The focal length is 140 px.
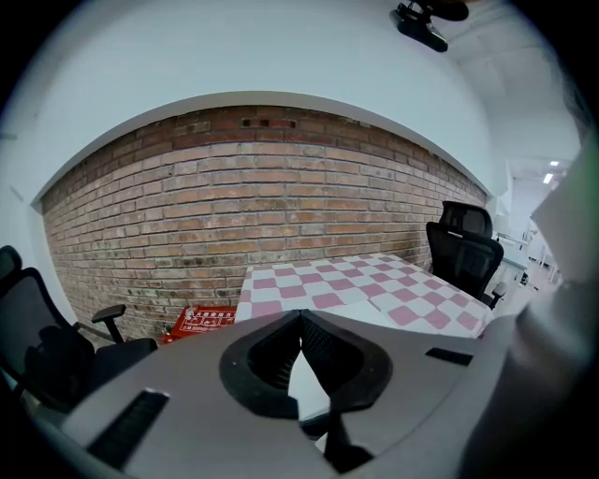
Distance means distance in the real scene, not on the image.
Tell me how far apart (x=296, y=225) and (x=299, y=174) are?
0.731ft

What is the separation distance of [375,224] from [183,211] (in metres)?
0.932

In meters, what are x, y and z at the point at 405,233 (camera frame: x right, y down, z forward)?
(0.688, -0.042, 0.787)

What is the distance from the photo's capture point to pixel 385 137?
59.6 centimetres

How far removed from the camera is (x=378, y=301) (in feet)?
1.245

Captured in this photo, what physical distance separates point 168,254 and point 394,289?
0.949 meters

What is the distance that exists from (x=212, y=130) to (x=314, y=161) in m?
0.452

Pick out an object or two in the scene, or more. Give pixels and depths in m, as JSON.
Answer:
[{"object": "brick wall", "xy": [234, 206], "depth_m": 0.543}]

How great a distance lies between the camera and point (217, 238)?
0.558m

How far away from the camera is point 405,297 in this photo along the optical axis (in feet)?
1.259

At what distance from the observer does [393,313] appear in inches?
12.72

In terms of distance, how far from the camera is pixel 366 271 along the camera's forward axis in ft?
1.860

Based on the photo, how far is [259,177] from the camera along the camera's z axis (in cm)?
53.5

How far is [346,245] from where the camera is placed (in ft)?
2.313

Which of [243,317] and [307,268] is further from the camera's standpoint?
[307,268]

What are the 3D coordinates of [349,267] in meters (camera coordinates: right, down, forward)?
(0.228, 0.123, 0.611)

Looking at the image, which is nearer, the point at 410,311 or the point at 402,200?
the point at 410,311

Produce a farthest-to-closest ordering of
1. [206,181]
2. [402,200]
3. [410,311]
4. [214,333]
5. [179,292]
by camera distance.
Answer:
[402,200]
[179,292]
[206,181]
[410,311]
[214,333]
